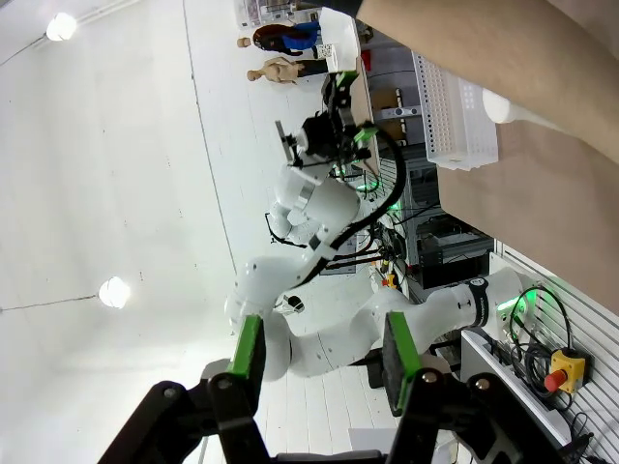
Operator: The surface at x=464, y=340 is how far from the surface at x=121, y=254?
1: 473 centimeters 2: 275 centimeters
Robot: 1: 473 centimeters
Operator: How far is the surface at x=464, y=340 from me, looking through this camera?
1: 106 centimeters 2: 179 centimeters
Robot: 1: 106 centimeters
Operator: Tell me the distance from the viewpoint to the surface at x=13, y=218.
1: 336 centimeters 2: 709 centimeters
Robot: 1: 336 centimeters
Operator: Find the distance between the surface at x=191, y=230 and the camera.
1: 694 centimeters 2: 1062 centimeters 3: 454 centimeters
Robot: 3: 454 centimeters
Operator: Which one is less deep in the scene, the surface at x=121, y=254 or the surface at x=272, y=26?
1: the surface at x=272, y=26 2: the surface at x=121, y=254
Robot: 1: the surface at x=272, y=26
